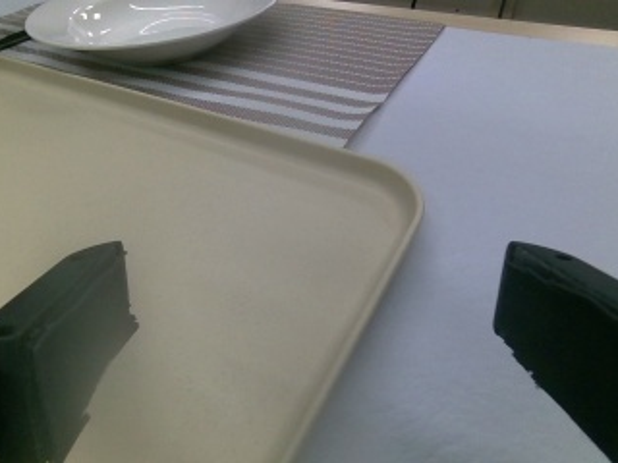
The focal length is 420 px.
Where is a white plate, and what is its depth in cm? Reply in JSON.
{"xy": [141, 31], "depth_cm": 37.9}
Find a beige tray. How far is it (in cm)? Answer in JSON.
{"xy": [33, 163], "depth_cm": 23.6}
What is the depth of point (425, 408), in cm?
13.1
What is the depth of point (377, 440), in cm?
12.5
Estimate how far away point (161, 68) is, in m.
0.320
